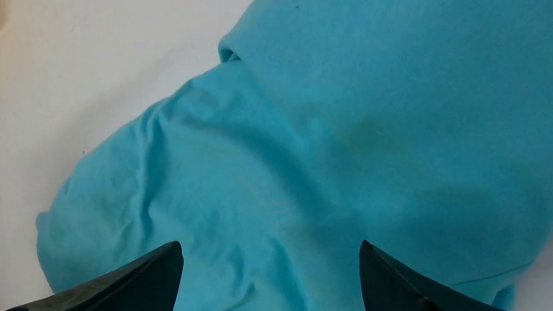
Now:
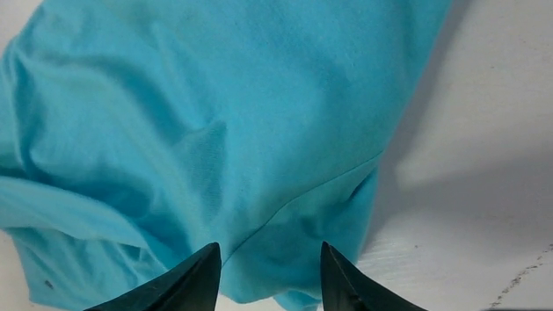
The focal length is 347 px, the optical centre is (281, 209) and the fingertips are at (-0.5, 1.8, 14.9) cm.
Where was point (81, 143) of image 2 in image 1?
[198, 196]
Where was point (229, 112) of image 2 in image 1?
[374, 201]
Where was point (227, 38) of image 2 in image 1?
[398, 145]
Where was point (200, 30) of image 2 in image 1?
[370, 135]
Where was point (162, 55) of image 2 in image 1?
[312, 144]
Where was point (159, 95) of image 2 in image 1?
[298, 175]
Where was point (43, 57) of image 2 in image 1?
[181, 120]
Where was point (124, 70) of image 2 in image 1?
[262, 144]
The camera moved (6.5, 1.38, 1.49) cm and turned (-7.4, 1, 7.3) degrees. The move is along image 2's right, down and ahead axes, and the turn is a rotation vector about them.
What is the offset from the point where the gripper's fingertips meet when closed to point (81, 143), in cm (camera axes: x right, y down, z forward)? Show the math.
In image 1: (198, 196)
Lens distortion: small
Corrected for the turn = (198, 196) rotated by (7.4, -1, -7.3) degrees = (187, 162)
Parallax in x = 187 - 81 = 106 px
Pixels from centre = 187 - 281 = -94 px
Depth = (focal length * move right - pixels from centre * move ahead) / parallax = (347 * 6.5 - (-94) * 1.49) / 106 = (2255.5 - (-140.06)) / 106 = 2395.56 / 106 = 22.6 cm
Right of the camera: about -13.2 cm
Down from the camera: about -4.3 cm
Offset = (right, down, depth) - fingertips = (-13.2, -4.3, 22.6) - (-0.5, 1.8, 14.9) = (-12.7, -6.1, 7.7) cm
Is that point where the fingertips would close? no
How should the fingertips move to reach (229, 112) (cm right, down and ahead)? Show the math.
In image 1: (374, 201)
Lens distortion: small
Corrected for the turn = (374, 201) rotated by (7.4, -1, -7.3) degrees = (364, 144)
Parallax in x = 364 - 229 = 135 px
Pixels from centre = 364 - 281 = 83 px
Depth = (focal length * move right - pixels from centre * move ahead) / parallax = (347 * 6.5 - 83 * 1.49) / 135 = (2255.5 - 123.67) / 135 = 2131.83 / 135 = 15.8 cm
Right of the camera = (x - centre x) * depth / focal length = (229 - 281) * 15.8 / 347 = -2.4 cm
Down from the camera = (y - centre y) * depth / focal length = (112 - 209) * 15.8 / 347 = -4.4 cm
Offset = (right, down, depth) - fingertips = (-2.4, -4.4, 15.8) - (-0.5, 1.8, 14.9) = (-1.9, -6.2, 0.9) cm
Is that point where the fingertips would close? no
